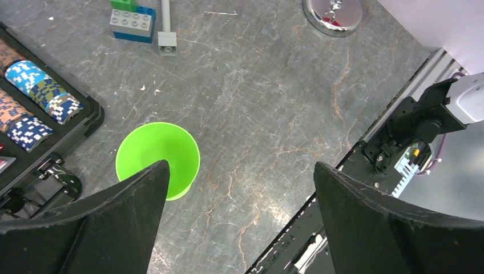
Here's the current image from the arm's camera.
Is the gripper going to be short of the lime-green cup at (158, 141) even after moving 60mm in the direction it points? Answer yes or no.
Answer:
Yes.
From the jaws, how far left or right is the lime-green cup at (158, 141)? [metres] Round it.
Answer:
0.10m left.
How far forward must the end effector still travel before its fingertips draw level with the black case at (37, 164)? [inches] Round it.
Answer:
4in.
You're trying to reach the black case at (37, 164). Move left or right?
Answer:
Left.
